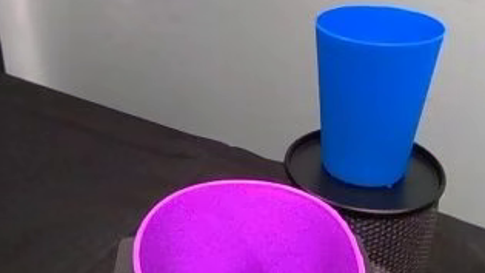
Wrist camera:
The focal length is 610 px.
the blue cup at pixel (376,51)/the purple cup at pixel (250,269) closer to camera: purple cup
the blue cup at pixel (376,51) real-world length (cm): 9
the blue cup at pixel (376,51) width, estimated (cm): 5
